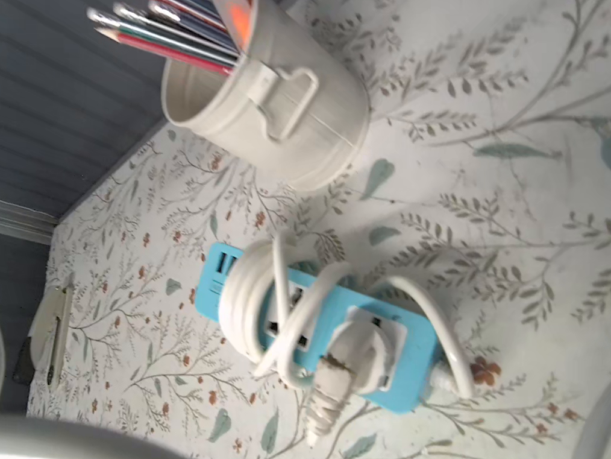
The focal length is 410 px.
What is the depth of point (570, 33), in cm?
20.7
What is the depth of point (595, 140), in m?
0.191
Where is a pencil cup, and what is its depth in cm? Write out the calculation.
Position in the image: (285, 111)
Edge pixels: (225, 149), (319, 45)
Size in pixels = √((319 - 225)² + (149 - 45)²) = 140 px
True size ≈ 8.3 cm
Distance = focal length × true size / size in pixels = 410 × 8.3 / 140 = 24.3 cm
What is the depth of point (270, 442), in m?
0.299
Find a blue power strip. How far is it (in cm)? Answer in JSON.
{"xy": [410, 330], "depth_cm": 20.5}
